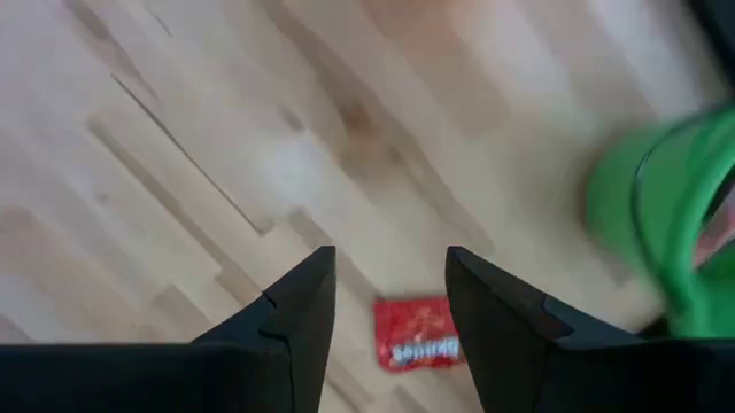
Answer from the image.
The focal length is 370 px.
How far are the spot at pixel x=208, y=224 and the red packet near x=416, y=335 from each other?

About 0.199 meters.

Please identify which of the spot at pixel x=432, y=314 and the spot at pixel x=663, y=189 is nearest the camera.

The spot at pixel x=663, y=189 sits closer.

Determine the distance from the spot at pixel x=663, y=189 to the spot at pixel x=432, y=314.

Roughly 0.188 meters in a straight line.

